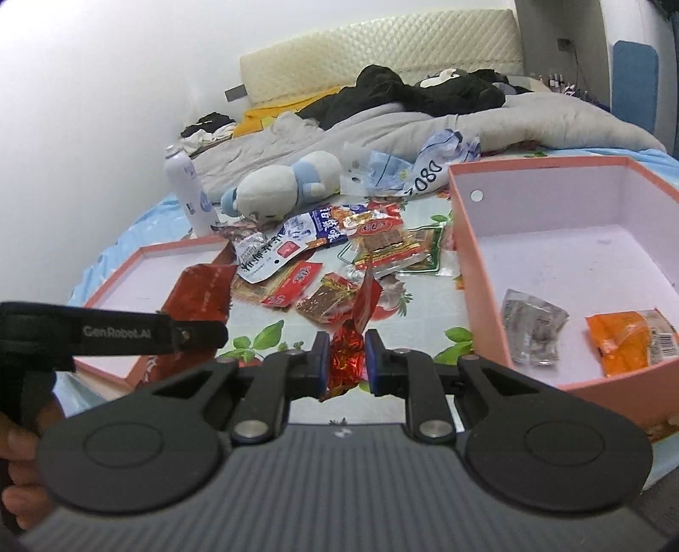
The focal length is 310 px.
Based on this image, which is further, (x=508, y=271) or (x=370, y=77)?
(x=370, y=77)

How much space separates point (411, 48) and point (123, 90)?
1736 mm

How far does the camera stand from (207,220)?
59.1 centimetres

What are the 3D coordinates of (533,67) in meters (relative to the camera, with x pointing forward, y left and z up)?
(1.464, -1.223, 1.256)

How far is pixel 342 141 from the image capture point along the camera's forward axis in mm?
705

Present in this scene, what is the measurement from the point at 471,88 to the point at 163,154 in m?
1.775

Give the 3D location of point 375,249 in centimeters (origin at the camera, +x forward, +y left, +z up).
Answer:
(45.1, -4.7, 2.0)

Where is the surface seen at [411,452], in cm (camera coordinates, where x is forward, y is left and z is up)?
(5.0, -1.3, -3.5)

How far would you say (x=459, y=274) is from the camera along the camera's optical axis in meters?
0.386

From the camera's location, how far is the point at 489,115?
2.214ft

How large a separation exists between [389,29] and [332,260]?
1779 mm

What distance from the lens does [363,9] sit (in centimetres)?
150.0

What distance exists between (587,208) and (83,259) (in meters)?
1.808

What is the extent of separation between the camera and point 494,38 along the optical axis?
4.616 feet

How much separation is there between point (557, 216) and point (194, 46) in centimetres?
242.8

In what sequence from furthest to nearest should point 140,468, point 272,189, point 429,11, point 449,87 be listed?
1. point 429,11
2. point 449,87
3. point 272,189
4. point 140,468

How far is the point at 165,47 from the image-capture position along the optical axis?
1536 mm

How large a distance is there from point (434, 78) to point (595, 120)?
3.147ft

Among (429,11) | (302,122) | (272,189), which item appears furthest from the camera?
(429,11)

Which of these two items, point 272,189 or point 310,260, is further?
point 272,189

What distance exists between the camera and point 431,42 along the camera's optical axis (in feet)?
4.956

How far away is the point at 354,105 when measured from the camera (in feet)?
3.053

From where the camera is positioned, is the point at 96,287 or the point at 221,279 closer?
the point at 221,279
